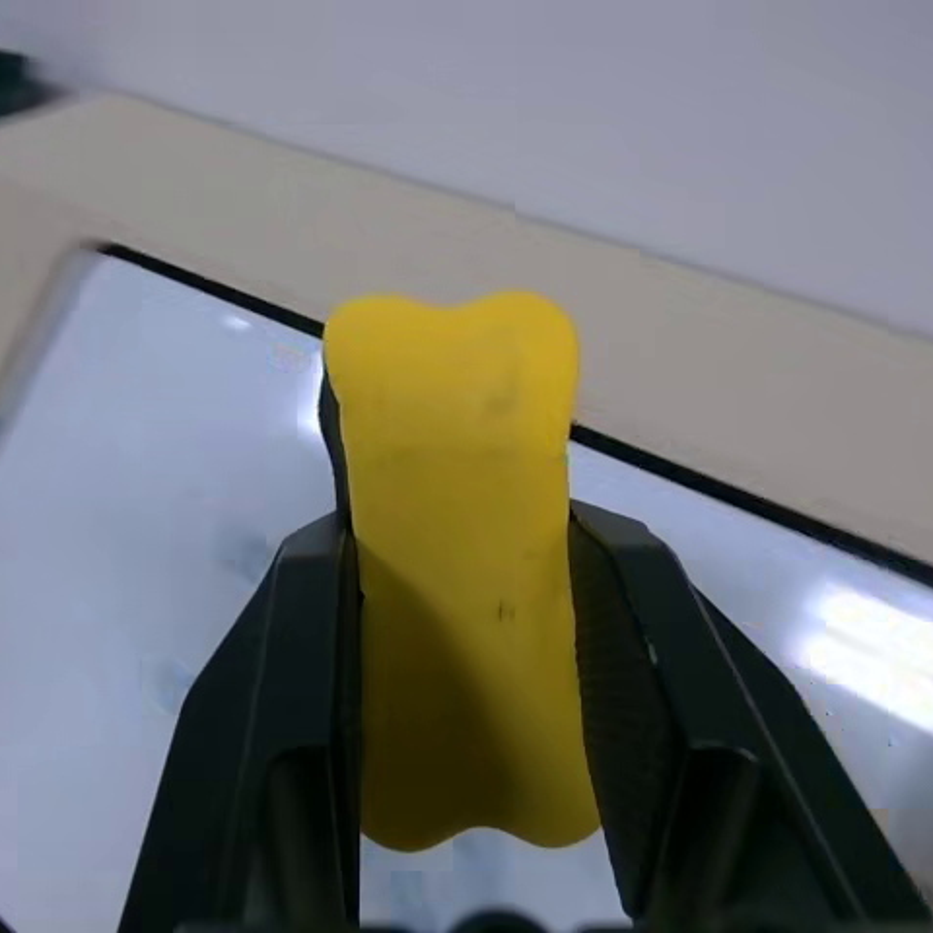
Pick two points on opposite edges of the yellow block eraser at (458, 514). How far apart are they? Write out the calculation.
True size ≈ 6.4 cm
Opposite edges: (449, 306), (472, 827)
Apparent size = sqrt((472 - 449)^2 + (827 - 306)^2) = 522 px
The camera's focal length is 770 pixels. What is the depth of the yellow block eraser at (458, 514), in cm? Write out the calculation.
Distance from the camera = focal length * true size / apparent size = 770 * 6.4 / 522 = 9.4 cm
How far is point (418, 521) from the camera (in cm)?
9.0
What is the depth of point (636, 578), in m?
0.07
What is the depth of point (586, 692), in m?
0.09
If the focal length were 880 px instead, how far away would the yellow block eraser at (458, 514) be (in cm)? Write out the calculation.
Distance from the camera = focal length * true size / apparent size = 880 * 6.4 / 522 = 10.8 cm
